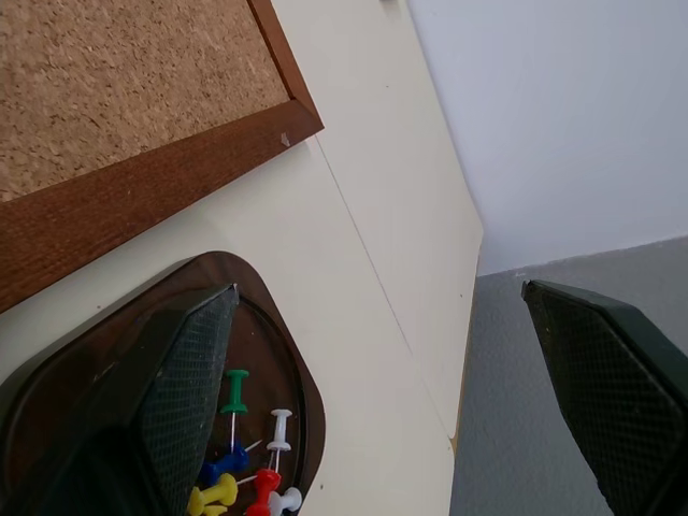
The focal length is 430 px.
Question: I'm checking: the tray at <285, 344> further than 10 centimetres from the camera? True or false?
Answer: True.

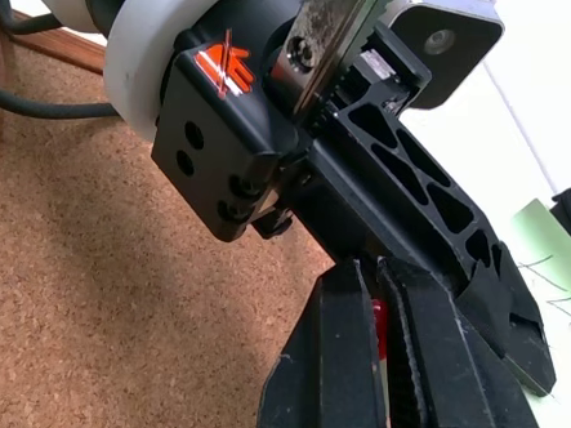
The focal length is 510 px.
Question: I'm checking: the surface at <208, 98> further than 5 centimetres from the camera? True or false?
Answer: True.

